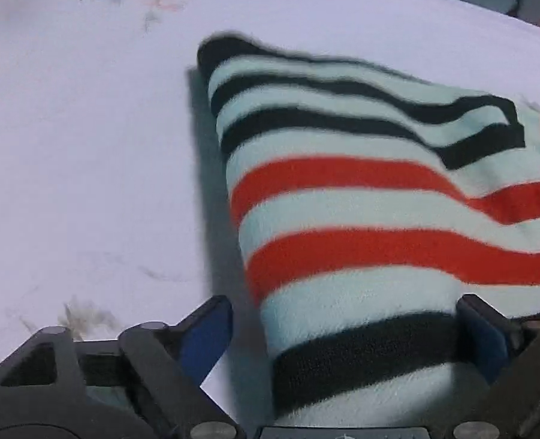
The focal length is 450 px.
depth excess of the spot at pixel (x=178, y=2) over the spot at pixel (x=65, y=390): 25 cm
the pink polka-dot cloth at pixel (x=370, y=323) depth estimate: no pink polka-dot cloth in view
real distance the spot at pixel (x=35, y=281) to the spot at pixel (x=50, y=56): 17 cm
